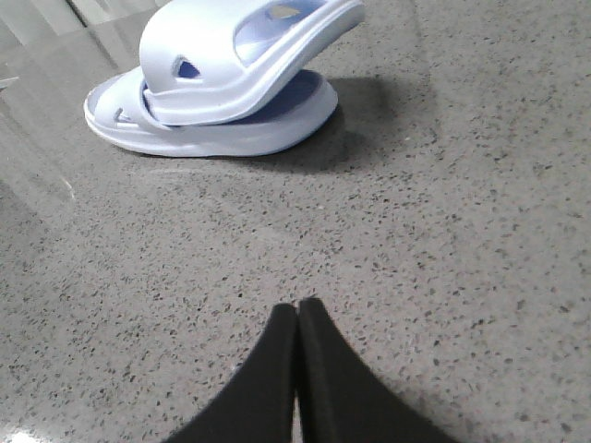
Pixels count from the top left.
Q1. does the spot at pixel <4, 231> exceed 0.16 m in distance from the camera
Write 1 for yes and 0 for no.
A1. 1

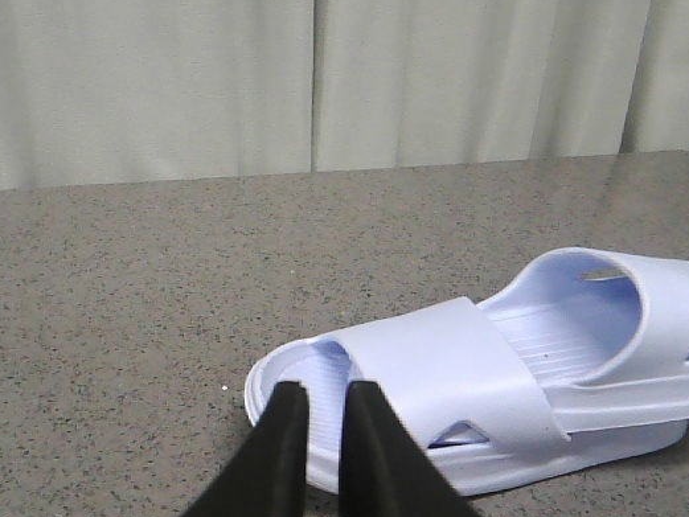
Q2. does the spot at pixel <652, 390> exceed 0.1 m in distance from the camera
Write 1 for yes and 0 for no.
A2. 1

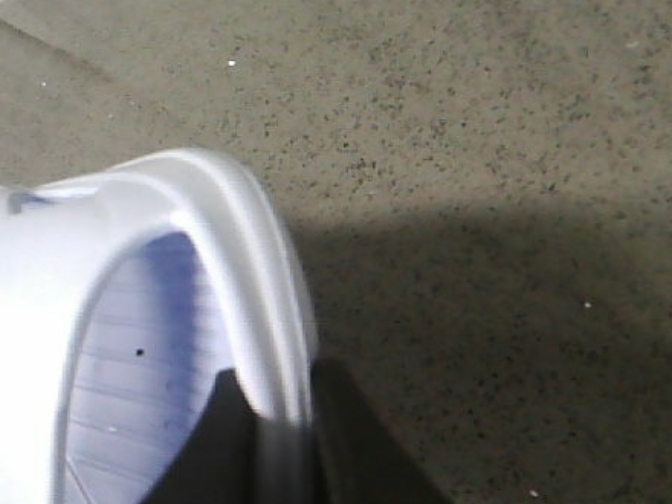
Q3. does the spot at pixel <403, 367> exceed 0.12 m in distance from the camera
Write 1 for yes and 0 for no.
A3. 1

